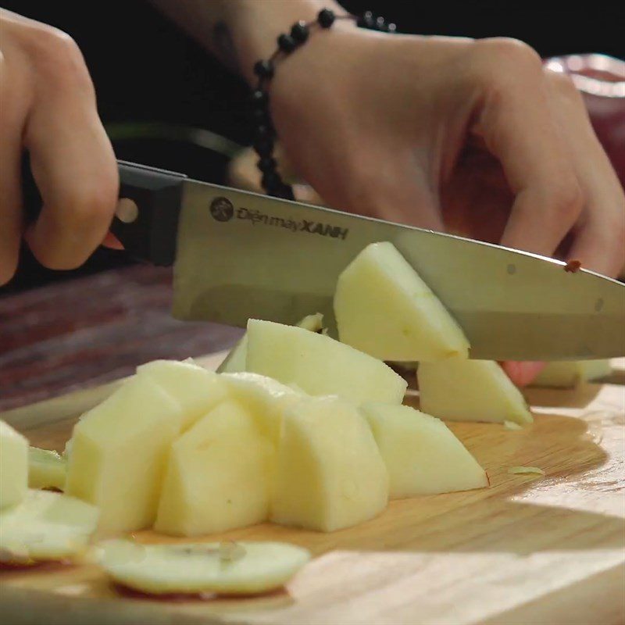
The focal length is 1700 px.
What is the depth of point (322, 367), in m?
0.48
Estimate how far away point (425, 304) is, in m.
0.50
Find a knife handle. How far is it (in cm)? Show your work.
Location: (133, 210)
Edges: (22, 183), (176, 219)
Span in pixels = sqrt((176 - 22)^2 + (219 - 183)^2) = 158 px
True span: about 4.9 cm
Depth = focal length * true span / span in pixels = 1700 * 4.9 / 158 = 52.7 cm
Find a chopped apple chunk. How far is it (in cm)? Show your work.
Location: (203, 567)
Edges: (101, 566), (309, 558)
Span in pixels = sqrt((309 - 101)^2 + (566 - 558)^2) = 208 px
True span: about 4.9 cm
Depth = focal length * true span / span in pixels = 1700 * 4.9 / 208 = 40.0 cm
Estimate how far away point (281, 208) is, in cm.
51.9
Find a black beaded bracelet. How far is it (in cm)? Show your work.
Location: (262, 93)
Edges: (262, 187), (330, 10)
Span in pixels = sqrt((330 - 262)^2 + (187 - 10)^2) = 190 px
True span: about 7.1 cm
Depth = focal length * true span / span in pixels = 1700 * 7.1 / 190 = 63.5 cm
